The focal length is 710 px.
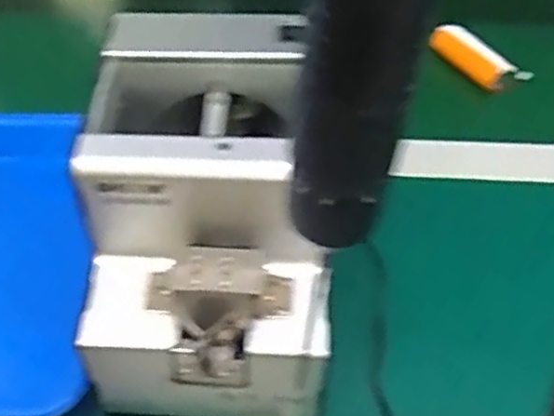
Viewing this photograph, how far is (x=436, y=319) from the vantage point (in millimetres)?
555

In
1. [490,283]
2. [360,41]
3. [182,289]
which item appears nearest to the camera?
[360,41]

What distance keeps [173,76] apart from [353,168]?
191 mm

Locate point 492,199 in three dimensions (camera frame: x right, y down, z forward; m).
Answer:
(0.161, -0.005, 0.548)

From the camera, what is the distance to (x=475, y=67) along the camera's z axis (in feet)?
1.960

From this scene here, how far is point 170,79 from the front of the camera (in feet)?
1.260

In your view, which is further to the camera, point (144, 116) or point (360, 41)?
point (144, 116)

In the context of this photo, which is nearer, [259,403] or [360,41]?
[360,41]

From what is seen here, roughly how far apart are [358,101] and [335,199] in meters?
0.035

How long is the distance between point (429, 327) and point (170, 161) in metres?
0.309

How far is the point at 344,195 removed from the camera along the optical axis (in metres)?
0.225

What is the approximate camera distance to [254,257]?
0.347 meters

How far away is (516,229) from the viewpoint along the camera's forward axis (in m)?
0.553

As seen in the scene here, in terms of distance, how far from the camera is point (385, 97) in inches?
8.00

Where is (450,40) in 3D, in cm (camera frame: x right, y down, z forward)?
(14.1, -13.6, 61.0)

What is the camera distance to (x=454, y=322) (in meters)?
0.556

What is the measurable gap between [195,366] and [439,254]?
10.52 inches

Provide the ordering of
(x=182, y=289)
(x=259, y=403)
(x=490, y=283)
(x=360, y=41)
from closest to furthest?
(x=360, y=41) → (x=182, y=289) → (x=259, y=403) → (x=490, y=283)

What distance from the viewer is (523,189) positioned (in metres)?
0.550

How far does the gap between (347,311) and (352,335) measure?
0.015 m

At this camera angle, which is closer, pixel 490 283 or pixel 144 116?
pixel 144 116

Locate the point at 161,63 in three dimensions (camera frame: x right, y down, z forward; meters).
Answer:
(-0.061, -0.075, 0.377)

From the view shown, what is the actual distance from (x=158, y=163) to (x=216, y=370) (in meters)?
0.106
